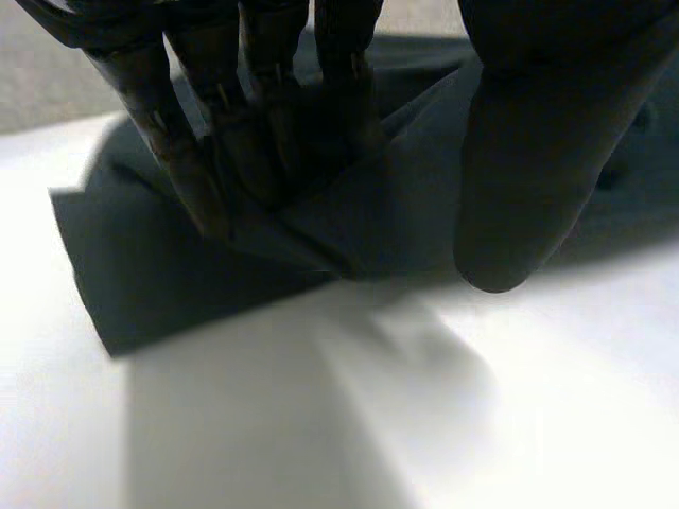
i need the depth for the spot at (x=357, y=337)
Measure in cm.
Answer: About 27.8 centimetres.
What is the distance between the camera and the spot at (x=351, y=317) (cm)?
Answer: About 29.0 centimetres.
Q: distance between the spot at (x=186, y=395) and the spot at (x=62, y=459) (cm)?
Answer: About 6.9 centimetres.
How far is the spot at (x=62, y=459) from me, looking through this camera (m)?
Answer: About 0.224 metres.
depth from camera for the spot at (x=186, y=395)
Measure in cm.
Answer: About 25.1 centimetres.
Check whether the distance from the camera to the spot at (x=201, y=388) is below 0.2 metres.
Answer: Nope.
